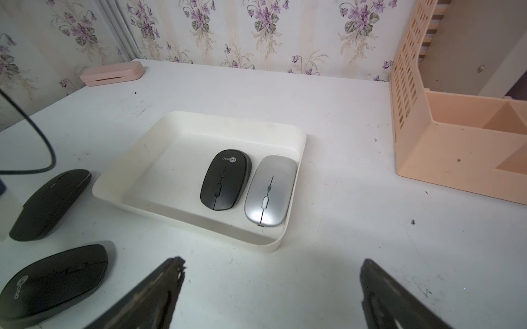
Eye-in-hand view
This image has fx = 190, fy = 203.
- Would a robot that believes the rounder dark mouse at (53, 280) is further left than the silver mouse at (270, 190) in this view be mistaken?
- No
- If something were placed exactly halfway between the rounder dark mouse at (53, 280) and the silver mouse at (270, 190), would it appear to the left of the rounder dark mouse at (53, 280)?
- No
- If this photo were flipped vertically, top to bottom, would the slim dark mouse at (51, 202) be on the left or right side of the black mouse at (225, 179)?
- Left
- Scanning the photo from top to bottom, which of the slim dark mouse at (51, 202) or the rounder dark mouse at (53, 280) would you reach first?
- The slim dark mouse
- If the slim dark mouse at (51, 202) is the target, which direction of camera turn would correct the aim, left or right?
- Left
